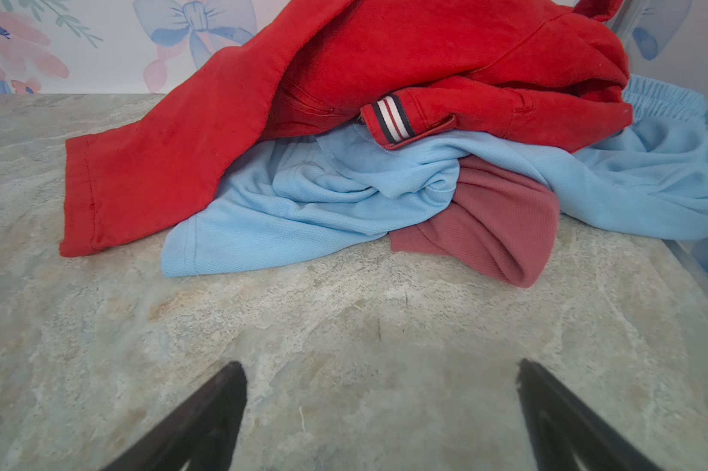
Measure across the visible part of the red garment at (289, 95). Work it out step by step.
Physical size ≈ 53.3 cm
Edges: (66, 143), (607, 28)
Size in the image = √((607 − 66)² + (143 − 28)²) = 553 px
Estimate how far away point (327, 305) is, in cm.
19.7
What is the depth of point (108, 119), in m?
0.349
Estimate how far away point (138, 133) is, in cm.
28.3
